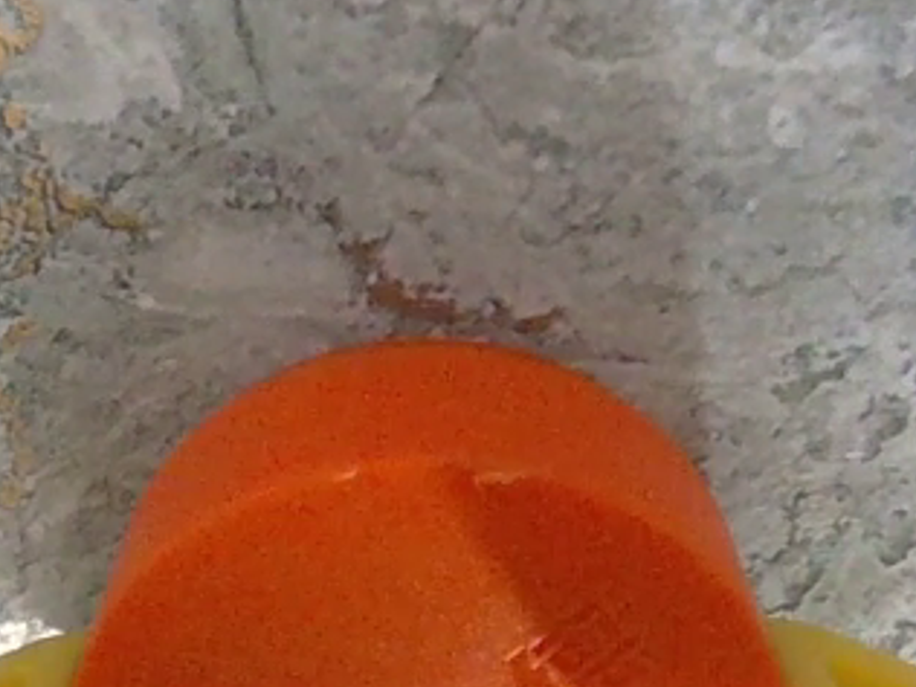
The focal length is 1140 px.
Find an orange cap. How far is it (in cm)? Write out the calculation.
Location: (430, 685)
Edges: (88, 652), (769, 652)
Size in the image = 769 - 88 = 681 px
Physical size ≈ 4.6 cm
Distance from the camera = focal length · physical size / size in the image = 1140 · 4.6 / 681 = 7.7 cm
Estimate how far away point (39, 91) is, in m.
0.08
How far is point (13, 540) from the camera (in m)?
0.10
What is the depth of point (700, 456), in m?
0.09
